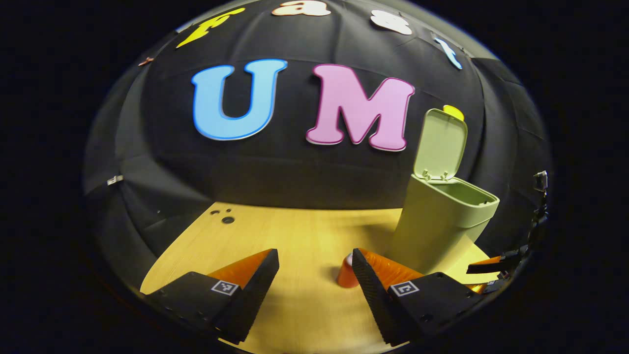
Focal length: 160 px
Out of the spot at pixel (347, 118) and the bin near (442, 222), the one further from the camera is the spot at pixel (347, 118).
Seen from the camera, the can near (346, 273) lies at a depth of two hundred sixty-three millimetres.
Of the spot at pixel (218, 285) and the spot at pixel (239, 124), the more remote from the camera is the spot at pixel (239, 124).
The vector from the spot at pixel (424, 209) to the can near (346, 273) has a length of two hundred eighteen millimetres.
